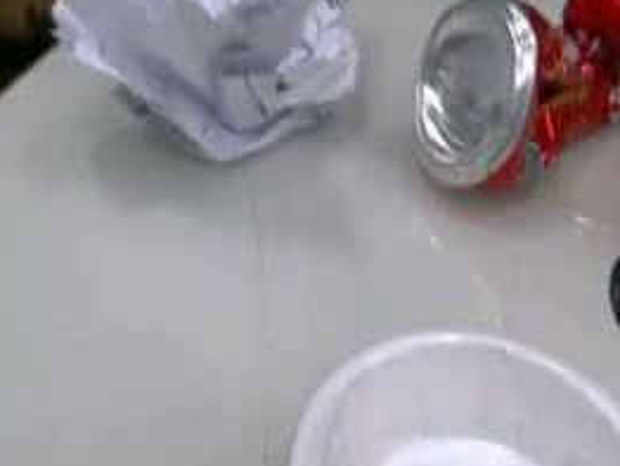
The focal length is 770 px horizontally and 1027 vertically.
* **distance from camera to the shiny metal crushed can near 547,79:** 31.2 cm
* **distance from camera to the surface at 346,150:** 32.9 cm
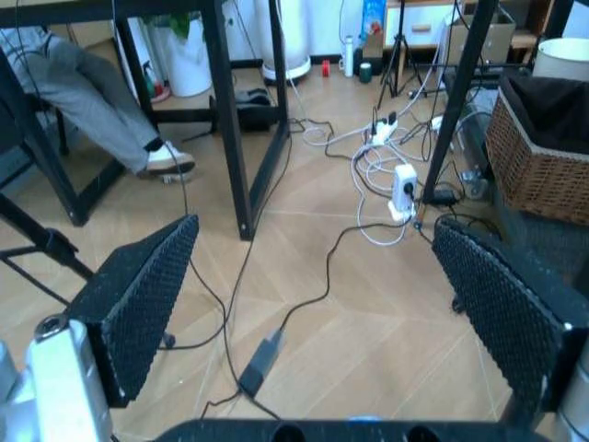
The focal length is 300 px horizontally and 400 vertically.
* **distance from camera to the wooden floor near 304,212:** 135.2 cm
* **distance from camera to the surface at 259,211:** 138.0 cm
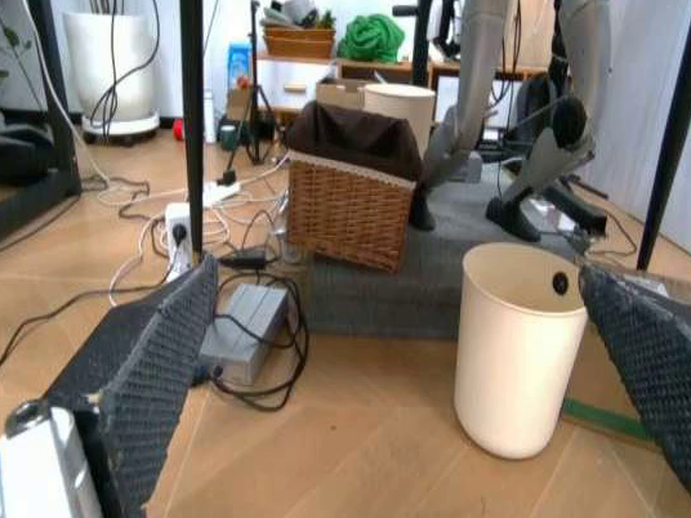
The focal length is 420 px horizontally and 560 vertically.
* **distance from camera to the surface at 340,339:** 104.2 cm
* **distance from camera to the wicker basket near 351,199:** 100.9 cm
